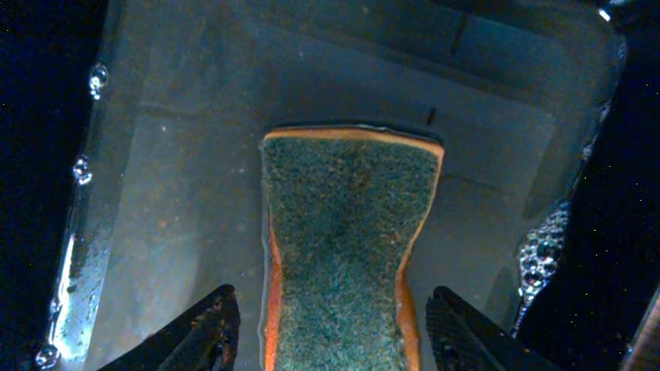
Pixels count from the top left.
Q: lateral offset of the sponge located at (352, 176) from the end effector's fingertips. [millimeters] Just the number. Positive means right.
6

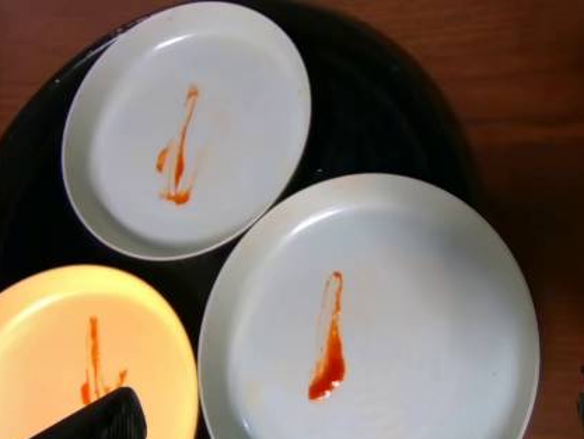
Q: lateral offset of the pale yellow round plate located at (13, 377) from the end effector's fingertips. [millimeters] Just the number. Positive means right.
-225

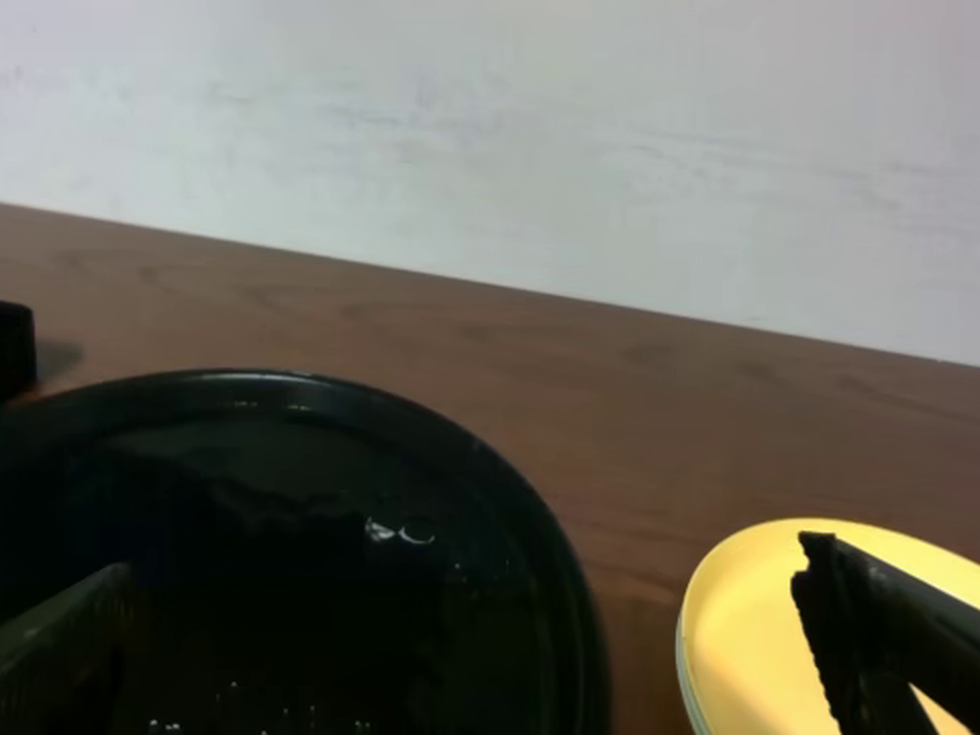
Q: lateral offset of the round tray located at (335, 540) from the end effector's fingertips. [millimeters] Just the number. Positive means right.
-61

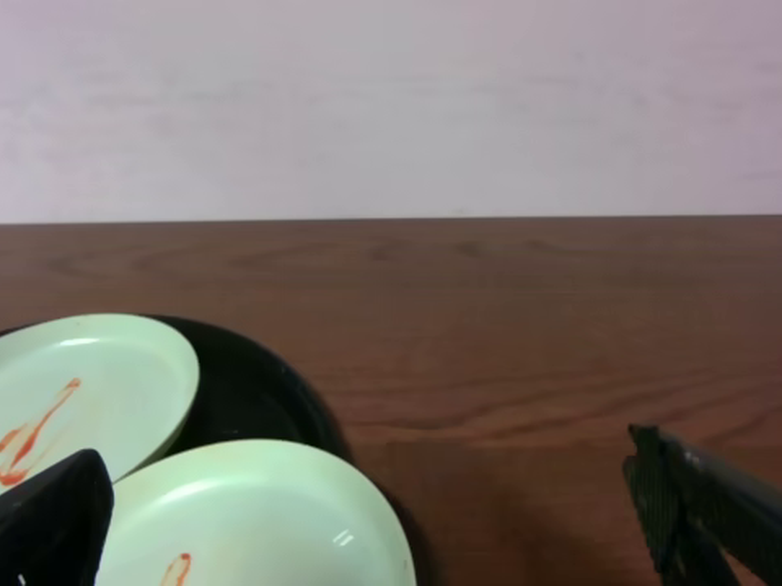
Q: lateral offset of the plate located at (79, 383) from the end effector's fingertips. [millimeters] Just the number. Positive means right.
-193

